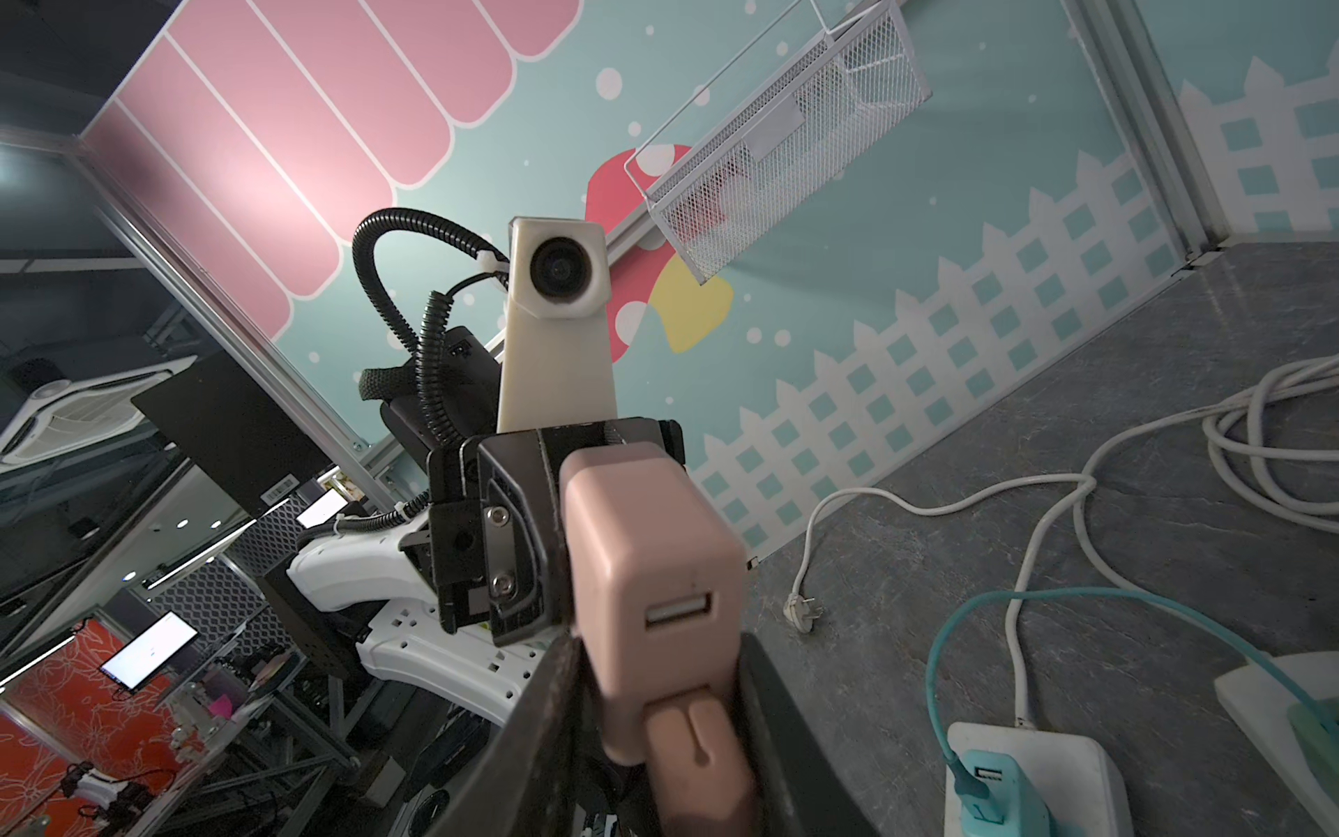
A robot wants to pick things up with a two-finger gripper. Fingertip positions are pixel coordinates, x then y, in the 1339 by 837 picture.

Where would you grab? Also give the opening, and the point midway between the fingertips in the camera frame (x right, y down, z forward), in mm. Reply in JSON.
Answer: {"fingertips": [[1022, 540], [1083, 559]], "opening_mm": 44, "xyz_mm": [307, 109, 365]}

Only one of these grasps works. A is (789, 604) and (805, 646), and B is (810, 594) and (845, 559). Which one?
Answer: A

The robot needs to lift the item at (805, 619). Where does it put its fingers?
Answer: [[788, 635], [826, 600]]

